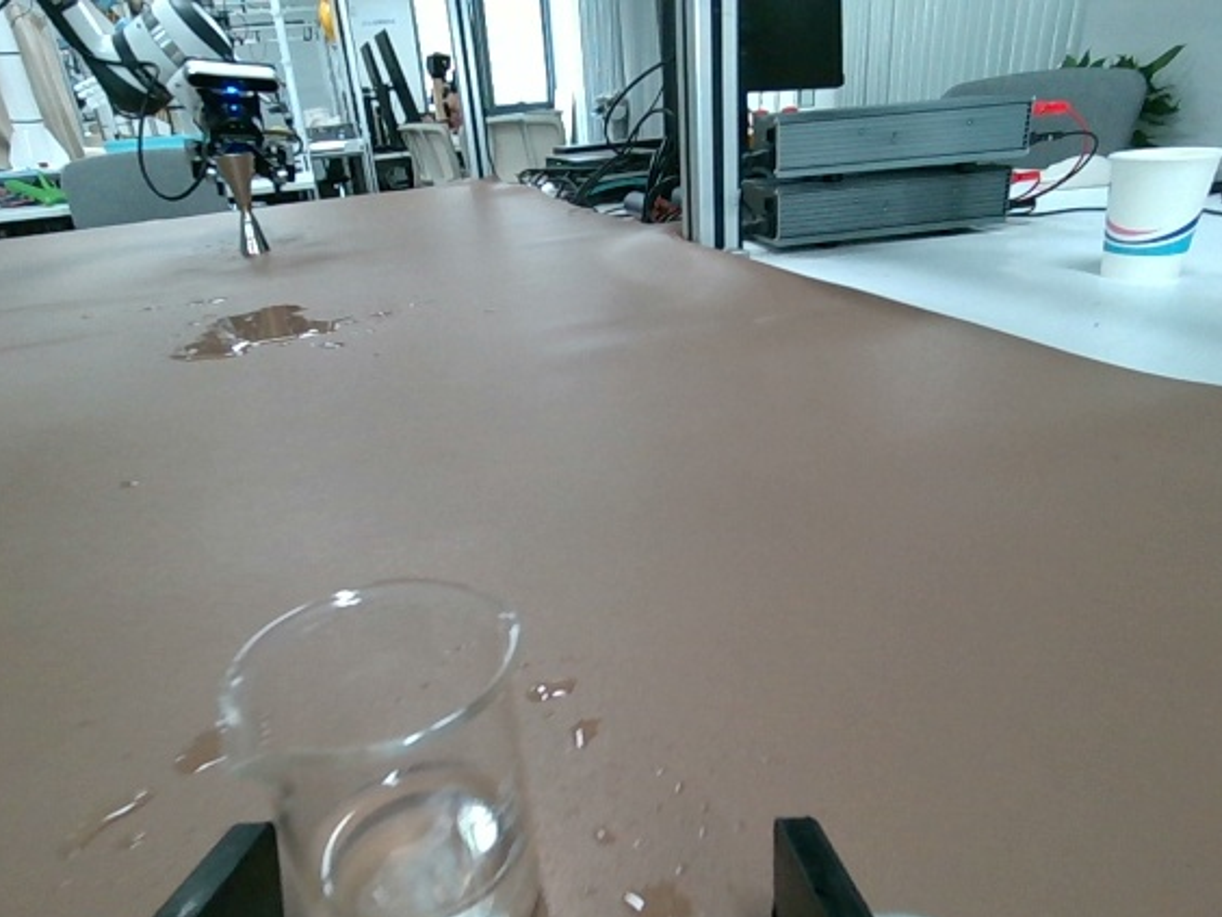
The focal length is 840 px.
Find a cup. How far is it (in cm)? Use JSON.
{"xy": [367, 705], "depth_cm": 22.2}
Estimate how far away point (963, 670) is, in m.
0.220
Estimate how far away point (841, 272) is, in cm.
72.5
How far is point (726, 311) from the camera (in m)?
0.579
